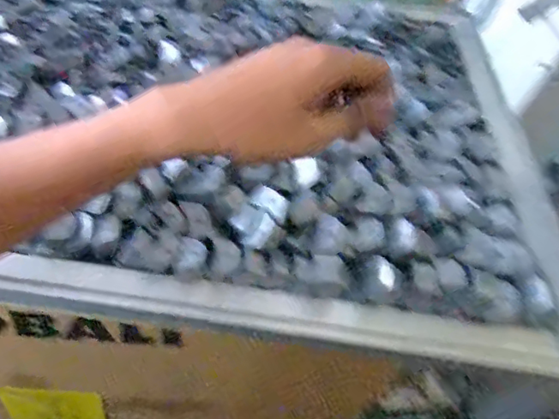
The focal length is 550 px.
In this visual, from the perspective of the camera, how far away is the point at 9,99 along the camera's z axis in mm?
576

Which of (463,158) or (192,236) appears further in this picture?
(463,158)

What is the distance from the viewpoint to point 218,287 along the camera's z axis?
482 mm

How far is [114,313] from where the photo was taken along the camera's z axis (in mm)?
464

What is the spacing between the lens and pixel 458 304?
516mm

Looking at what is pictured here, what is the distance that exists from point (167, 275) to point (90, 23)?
0.438m

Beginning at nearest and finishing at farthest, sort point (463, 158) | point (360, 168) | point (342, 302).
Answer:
point (342, 302), point (360, 168), point (463, 158)

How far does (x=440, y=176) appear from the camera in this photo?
62.5 cm

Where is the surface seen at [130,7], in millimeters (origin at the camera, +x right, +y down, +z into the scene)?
(-205, -276, 731)

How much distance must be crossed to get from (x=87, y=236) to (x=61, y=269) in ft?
0.127

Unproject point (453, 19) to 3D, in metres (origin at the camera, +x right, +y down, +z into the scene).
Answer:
(0.231, -0.264, 0.847)

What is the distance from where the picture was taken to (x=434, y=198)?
0.564 metres

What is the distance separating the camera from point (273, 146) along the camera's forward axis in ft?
1.167

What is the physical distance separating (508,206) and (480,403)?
19.33 inches

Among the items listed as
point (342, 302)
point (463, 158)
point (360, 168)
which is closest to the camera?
point (342, 302)

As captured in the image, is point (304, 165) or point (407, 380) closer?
point (304, 165)

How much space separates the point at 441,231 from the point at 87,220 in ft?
1.083

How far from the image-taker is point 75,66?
62.7cm

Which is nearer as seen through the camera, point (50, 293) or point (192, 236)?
point (50, 293)

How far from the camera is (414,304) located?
51.2 cm

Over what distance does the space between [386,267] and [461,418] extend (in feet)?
1.996

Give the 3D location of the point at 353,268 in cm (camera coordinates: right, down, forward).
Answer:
(6.0, 5.3, 50.7)

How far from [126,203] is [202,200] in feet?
0.234
